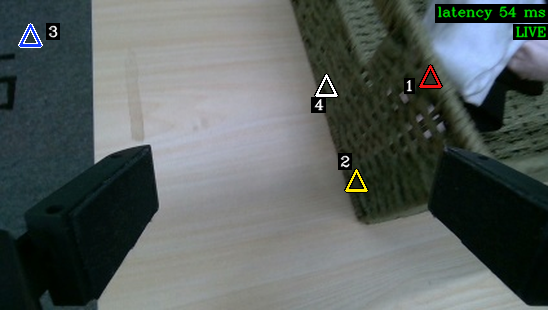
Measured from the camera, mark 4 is twenty-three centimetres away.
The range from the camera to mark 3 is ninety-five centimetres.
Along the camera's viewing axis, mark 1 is twelve centimetres out.
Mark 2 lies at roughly twenty-one centimetres from the camera.
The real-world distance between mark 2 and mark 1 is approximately ten centimetres.
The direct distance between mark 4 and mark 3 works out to one hundred eighteen centimetres.
